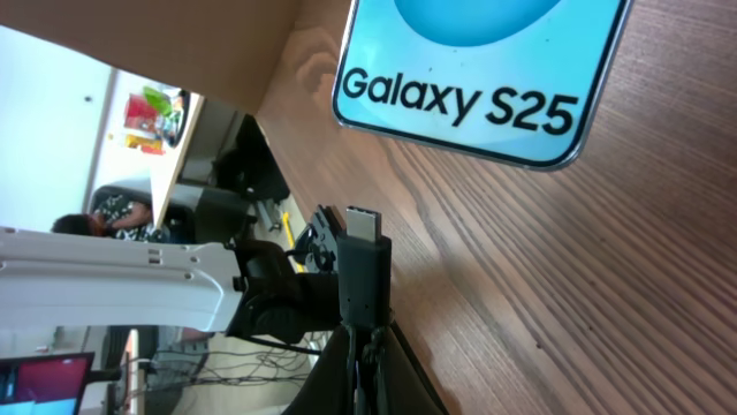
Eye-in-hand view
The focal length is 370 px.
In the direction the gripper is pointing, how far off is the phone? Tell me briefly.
Looks like 24mm.

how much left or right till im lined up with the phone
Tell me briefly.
Approximately 26mm right.

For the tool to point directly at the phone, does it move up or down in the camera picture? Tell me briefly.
Up, in the image.

